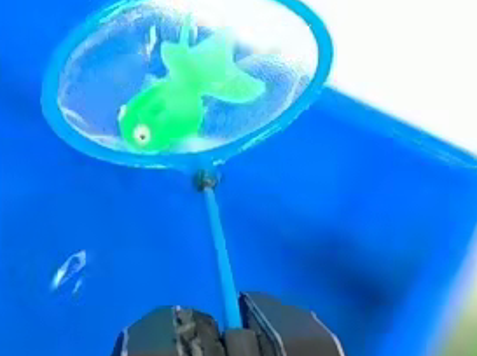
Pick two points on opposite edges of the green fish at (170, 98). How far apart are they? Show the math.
Actual span ≈ 3.6 cm
Opposite edges: (122, 135), (233, 50)
Span in the image = √((233 - 122)² + (135 - 50)²) = 140 px
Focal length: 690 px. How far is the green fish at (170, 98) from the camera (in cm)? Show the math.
Distance from the camera = focal length × actual span / span in the image = 690 × 3.6 / 140 = 17.7 cm
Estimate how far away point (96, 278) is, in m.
0.24
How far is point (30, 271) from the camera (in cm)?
24.6
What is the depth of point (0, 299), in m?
0.24
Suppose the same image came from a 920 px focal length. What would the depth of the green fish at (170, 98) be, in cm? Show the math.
Distance from the camera = focal length × actual span / span in the image = 920 × 3.6 / 140 = 23.7 cm
